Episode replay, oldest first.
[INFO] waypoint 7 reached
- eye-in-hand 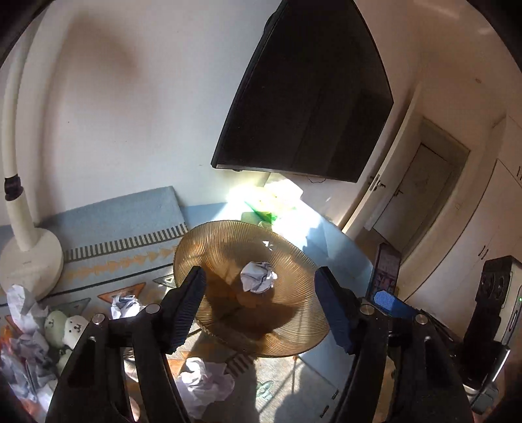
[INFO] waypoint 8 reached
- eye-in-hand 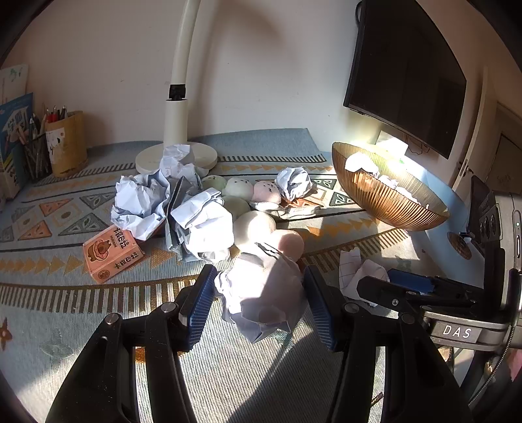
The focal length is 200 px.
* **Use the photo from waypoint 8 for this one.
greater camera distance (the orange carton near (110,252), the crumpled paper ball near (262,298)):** the orange carton
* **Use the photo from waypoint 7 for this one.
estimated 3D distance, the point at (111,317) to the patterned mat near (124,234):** 0.175m
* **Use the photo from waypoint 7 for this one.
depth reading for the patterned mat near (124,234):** 0.326m
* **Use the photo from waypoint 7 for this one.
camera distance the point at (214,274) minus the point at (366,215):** -1.673m
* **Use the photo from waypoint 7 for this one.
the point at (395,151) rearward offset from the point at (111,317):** 1.166m
